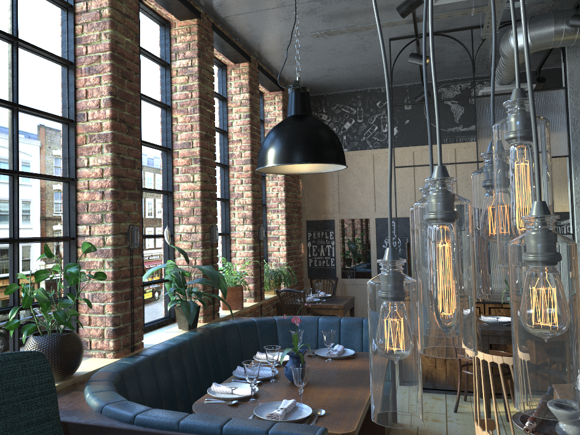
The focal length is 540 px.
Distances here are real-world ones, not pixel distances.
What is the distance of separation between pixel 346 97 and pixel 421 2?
3526 mm

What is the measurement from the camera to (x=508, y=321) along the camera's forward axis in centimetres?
457

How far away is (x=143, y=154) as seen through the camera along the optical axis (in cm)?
387

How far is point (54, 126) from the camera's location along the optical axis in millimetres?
2927

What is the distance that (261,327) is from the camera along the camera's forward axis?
4.24m

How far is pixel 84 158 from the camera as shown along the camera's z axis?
3030 millimetres

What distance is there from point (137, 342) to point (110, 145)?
46.4 inches

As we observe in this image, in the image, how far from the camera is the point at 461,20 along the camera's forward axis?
491 cm

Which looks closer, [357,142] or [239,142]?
[239,142]

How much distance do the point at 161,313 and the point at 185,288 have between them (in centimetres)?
42

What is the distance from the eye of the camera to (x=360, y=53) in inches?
222

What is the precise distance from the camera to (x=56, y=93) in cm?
296

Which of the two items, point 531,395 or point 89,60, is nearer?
point 531,395

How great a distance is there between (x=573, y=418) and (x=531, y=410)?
0.04 metres

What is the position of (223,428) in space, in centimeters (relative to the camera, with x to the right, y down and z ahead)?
(-24, 75, 192)

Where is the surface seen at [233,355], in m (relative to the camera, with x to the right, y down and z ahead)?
(-0.42, 1.02, 4.01)

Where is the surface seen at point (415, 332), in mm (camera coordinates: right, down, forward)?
(188, 174, 843)

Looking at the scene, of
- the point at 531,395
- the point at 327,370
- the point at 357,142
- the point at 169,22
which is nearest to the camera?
the point at 531,395

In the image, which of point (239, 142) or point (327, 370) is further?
point (239, 142)

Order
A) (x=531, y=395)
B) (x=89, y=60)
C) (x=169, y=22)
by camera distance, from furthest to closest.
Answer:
(x=169, y=22), (x=89, y=60), (x=531, y=395)

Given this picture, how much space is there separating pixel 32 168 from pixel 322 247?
483 cm

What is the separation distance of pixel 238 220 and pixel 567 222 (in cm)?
381

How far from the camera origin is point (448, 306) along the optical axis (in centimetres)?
76
